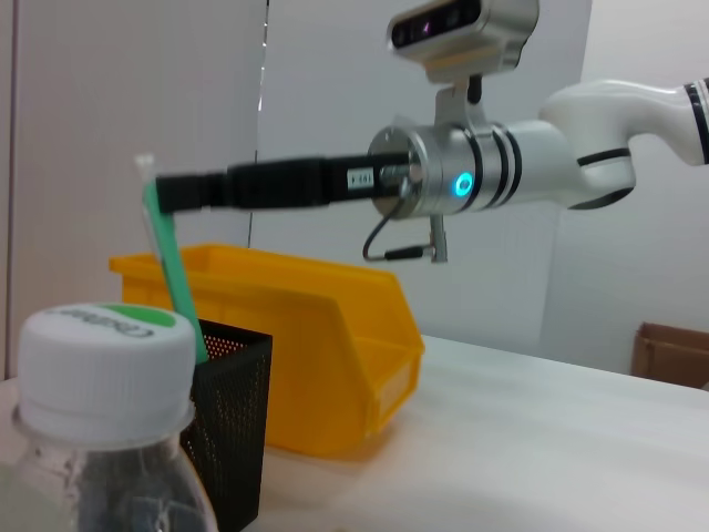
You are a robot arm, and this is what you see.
Does point column 657, row 385 or point column 655, row 370 sit farther from the camera? point column 655, row 370
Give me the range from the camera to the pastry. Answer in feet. There isn't a pastry in this view.
depth of point column 607, row 247
Answer in feet. about 8.1 ft
Estimate the camera's range to the pen holder. Answer in feet. about 1.2 ft
